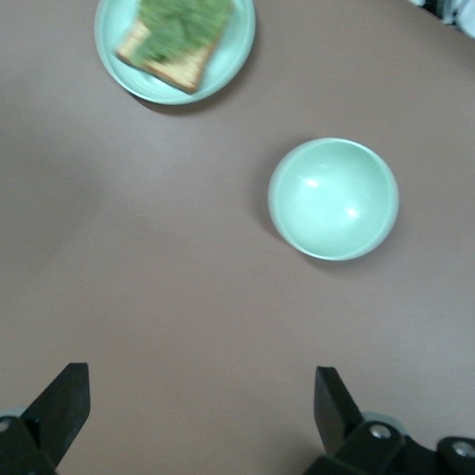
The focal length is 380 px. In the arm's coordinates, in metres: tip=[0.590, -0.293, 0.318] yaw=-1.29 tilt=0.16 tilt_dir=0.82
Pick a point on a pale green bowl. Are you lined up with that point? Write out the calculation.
Pale green bowl: at (332, 195)
Spot straight below the gripper: (240, 303)
Gap right in the image ≈ 0.116 m
Gap up in the image ≈ 0.131 m
Image right, in the arm's axes = (cos(yaw), sin(yaw)) = (cos(-1.29), sin(-1.29)) = (0.277, -0.961)
Image up, in the arm's axes = (-sin(yaw), cos(yaw)) = (0.961, 0.277)
Move = gap right × image right + gap up × image up = 0.116 × (0.277, -0.961) + 0.131 × (0.961, 0.277) = (0.158, -0.075) m
Goal = tip + move = (0.590, -0.293) + (0.158, -0.075) = (0.748, -0.368) m
Length of the move = √(0.158² + (-0.075)²) = 0.175 m
Lined up (within 0.02 m)? 0.175 ≥ 0.02, so no
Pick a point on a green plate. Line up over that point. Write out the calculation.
Green plate: at (154, 93)
Spot straight below the gripper: (240, 303)
Gap right in the image ≈ -0.105 m
Gap up in the image ≈ 0.272 m
Image right, in the arm's axes = (cos(yaw), sin(yaw)) = (cos(-1.29), sin(-1.29)) = (0.277, -0.961)
Image up, in the arm's axes = (-sin(yaw), cos(yaw)) = (0.961, 0.277)
Move = gap right × image right + gap up × image up = -0.105 × (0.277, -0.961) + 0.272 × (0.961, 0.277) = (0.232, 0.176) m
Goal = tip + move = (0.590, -0.293) + (0.232, 0.176) = (0.822, -0.117) m
Length of the move = √(0.232² + 0.176²) = 0.291 m
Lined up to begin with (within 0.02 m)? 0.291 ≥ 0.02, so no
